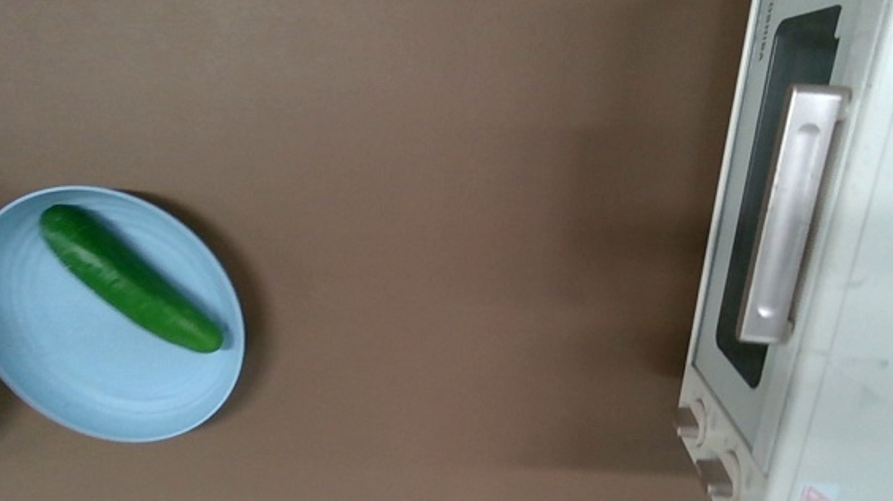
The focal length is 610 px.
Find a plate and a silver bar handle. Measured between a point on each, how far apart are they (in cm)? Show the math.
Plate: pixel (95, 373), depth ≈ 53.7 cm
Silver bar handle: pixel (814, 108), depth ≈ 29.2 cm
Difference in the image plane ≈ 52.9 cm
Depth difference = 53.7 − 29.2 = 24.5 cm
Distance = √(difference in the image plane² + depth difference²) = √(52.9² + 24.5²) = 58.3 cm
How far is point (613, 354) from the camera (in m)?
0.543
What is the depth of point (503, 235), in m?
0.505
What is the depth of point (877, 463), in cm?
34.1
